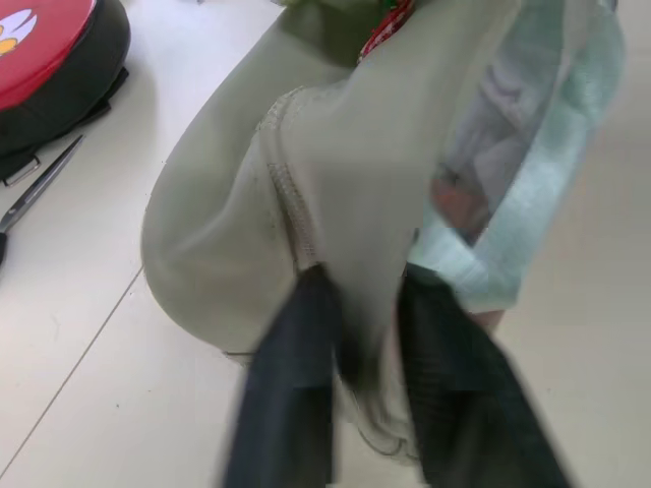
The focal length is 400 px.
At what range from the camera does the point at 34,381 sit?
251mm

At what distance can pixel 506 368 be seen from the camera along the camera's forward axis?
65 millimetres

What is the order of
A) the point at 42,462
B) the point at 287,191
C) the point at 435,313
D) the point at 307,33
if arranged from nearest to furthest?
the point at 435,313 < the point at 287,191 < the point at 307,33 < the point at 42,462

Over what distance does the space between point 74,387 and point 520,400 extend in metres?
0.27

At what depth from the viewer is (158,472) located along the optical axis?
0.20 meters

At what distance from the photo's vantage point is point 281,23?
0.14 meters

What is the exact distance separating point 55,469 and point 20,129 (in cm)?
26.1

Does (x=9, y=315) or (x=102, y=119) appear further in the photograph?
(x=102, y=119)

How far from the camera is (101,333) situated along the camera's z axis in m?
0.26

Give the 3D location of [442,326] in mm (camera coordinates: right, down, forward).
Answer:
(20, 14, 69)

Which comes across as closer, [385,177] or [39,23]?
[385,177]

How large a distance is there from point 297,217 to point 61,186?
0.33 meters

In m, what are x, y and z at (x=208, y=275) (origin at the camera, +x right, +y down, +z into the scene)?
(-0.032, 0.008, 0.109)

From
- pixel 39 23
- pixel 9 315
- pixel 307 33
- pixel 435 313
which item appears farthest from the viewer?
pixel 39 23

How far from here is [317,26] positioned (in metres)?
0.14

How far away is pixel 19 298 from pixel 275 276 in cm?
28.1

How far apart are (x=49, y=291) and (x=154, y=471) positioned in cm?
16.1

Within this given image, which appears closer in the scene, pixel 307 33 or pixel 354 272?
pixel 354 272

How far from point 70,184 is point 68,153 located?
4.0 cm

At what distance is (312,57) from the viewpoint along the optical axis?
0.14 metres

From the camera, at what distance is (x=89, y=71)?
0.33 metres

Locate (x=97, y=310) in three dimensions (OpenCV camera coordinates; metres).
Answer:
(-0.153, 0.043, 0.267)

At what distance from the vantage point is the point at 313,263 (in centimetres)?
9.6
